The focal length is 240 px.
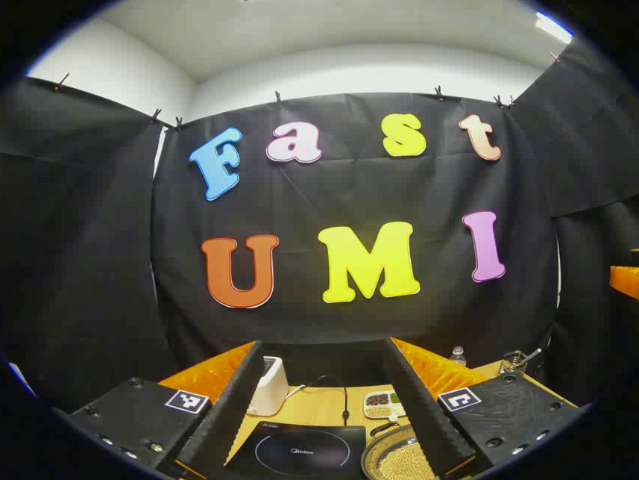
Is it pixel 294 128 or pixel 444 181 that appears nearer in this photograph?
pixel 444 181

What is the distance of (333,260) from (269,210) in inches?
12.89

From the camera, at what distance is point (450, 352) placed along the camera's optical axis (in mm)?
723

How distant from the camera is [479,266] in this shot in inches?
29.55

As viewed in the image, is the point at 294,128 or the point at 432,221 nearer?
the point at 432,221

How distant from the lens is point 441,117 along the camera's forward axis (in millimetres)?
924

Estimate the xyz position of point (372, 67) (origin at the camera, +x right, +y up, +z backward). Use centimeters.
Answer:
(32.0, 123.7, -110.2)

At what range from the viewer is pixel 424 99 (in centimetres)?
94.5

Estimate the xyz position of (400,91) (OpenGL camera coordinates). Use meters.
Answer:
(0.426, 0.913, -1.000)

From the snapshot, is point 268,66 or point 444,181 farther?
point 268,66

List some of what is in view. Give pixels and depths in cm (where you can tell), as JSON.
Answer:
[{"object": "pale wooden table", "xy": [322, 409], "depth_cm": 56.1}, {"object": "shallow round metal pot", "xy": [401, 460]}, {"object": "black glass induction cooktop", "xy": [300, 453]}]

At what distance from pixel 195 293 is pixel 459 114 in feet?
5.11

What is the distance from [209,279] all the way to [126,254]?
0.39m

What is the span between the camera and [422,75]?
101.8 centimetres

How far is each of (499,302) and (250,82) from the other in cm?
210.2

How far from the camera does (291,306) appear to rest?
2.713ft

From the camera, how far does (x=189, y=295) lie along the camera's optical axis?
83.8 cm

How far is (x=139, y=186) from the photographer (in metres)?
0.82
